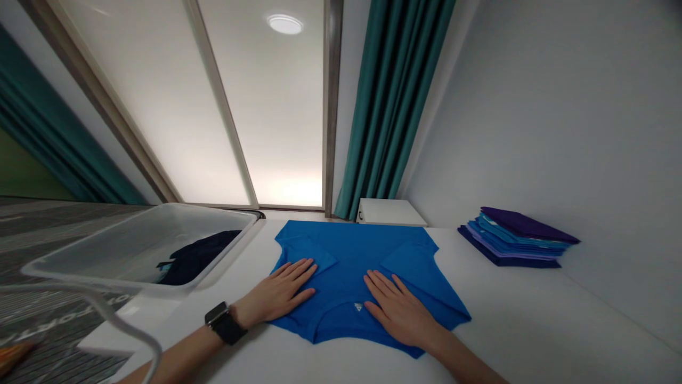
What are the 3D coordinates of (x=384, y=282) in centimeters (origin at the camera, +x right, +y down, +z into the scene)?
(10.1, 26.9, 38.5)

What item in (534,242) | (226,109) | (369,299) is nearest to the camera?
(369,299)

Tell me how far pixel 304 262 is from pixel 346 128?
112.3 centimetres

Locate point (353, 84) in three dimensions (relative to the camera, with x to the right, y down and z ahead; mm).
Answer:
(78, -864, 988)

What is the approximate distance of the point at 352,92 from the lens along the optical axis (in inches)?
40.22

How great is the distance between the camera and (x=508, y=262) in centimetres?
47.3

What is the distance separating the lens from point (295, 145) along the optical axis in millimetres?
1456

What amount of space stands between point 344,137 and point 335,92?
36.6 centimetres

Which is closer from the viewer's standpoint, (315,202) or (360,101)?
(360,101)

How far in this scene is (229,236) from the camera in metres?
0.607

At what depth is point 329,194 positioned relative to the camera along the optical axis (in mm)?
1680

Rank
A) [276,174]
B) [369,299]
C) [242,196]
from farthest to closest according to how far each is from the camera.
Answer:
1. [242,196]
2. [276,174]
3. [369,299]

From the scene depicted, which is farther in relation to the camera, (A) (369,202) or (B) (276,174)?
(B) (276,174)

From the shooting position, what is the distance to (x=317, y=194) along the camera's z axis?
73.17 inches

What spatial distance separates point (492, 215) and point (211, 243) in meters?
0.932

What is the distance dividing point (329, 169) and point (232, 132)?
2.991 ft

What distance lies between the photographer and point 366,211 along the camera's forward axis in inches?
50.00

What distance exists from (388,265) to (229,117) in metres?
1.711

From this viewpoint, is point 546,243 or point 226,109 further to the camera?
point 226,109

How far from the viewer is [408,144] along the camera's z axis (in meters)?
1.176

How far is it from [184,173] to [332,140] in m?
1.664

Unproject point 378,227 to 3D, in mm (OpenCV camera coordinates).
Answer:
(140, 161, 617)

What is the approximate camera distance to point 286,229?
57.5cm
